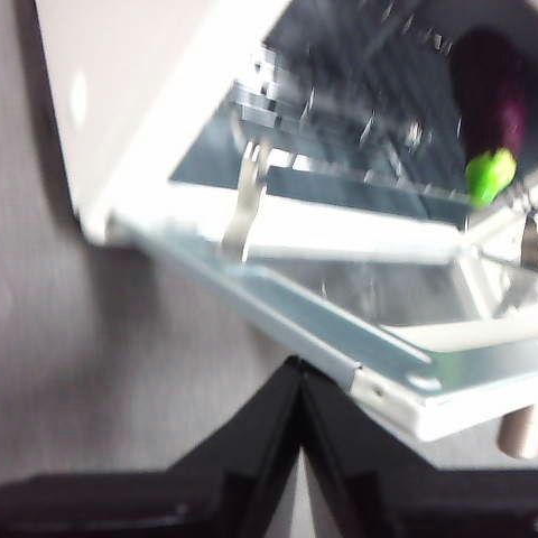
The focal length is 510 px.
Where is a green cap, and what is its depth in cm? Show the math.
Position in the image: (489, 170)
Opposite edges: (487, 151), (496, 195)
Apparent size = √((496 − 487)² + (195 − 151)²) = 45 px
True size ≈ 2.5 cm
Depth = focal length × true size ÷ apparent size = 510 × 2.5 ÷ 45 = 28.3 cm
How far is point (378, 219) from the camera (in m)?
0.324
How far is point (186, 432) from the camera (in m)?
0.232
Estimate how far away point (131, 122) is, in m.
0.156
